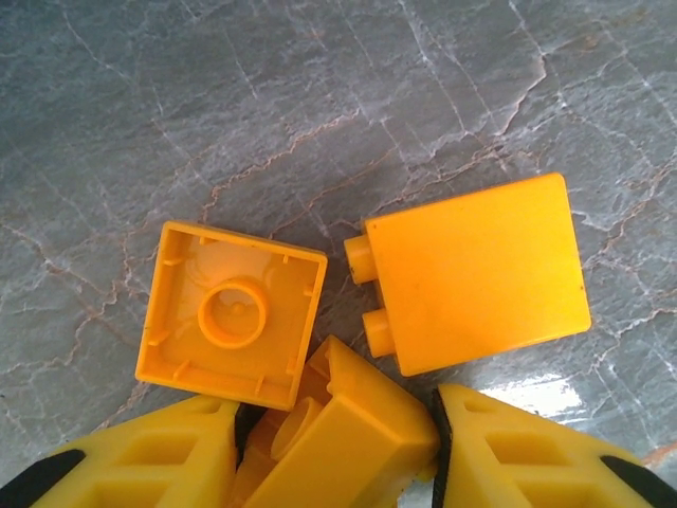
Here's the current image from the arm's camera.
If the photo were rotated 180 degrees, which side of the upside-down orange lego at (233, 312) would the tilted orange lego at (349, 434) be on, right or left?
Left.
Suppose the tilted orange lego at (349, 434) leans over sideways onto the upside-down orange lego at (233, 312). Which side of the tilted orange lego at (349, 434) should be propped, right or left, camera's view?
Left.
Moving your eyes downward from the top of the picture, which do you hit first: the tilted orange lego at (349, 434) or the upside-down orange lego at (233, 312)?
The upside-down orange lego.
